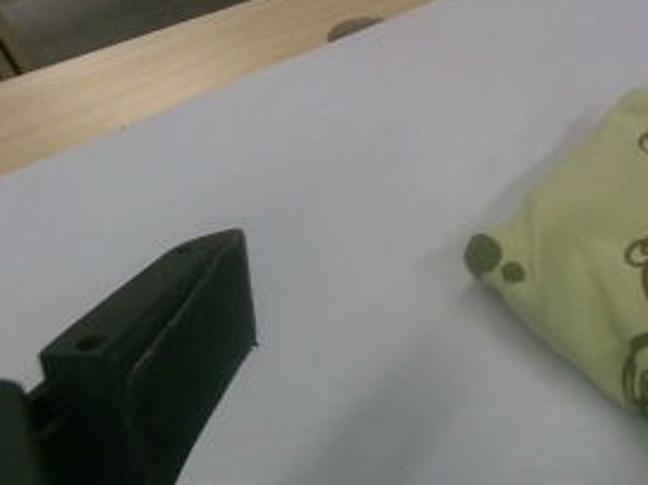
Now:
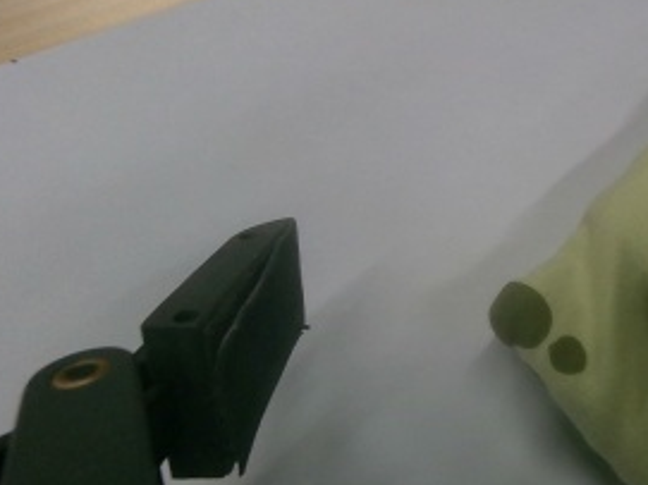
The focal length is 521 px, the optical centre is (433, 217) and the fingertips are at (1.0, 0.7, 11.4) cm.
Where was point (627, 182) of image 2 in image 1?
[547, 176]
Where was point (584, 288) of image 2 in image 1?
[523, 237]
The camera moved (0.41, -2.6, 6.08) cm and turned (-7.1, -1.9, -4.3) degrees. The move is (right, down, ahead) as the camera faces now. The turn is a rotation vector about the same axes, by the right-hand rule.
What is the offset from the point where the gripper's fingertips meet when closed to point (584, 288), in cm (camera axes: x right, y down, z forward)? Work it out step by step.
In image 1: (523, 237)
Lens distortion: small
Without the rotation = (523, 237) rotated by (7.1, 1.9, 4.3) degrees = (542, 180)
Shift in y = 180 − 288 = -108 px
Pixels from centre = 180 − 217 = -37 px
Depth = (focal length × move down − pixels from centre × move ahead) ÷ shift = (521 × (-2.6) − (-37) × 6.08) ÷ (-108) = (-1354.6 − (-224.96)) ÷ (-108) = -1129.64 ÷ (-108) = 10.5 cm
Right of the camera = (x − centre x) × depth ÷ focal length = (584 − 433) × 10.5 ÷ 521 = 3.0 cm
Down from the camera = (y − centre y) × depth ÷ focal length = (288 − 217) × 10.5 ÷ 521 = 1.4 cm
From the fingertips = (right, down, depth) − fingertips = (3.0, 1.4, 10.5) − (1.0, 0.7, 11.4) = (2.0, 0.7, -0.9) cm
If I closed now, would that point be between the fingertips? maybe
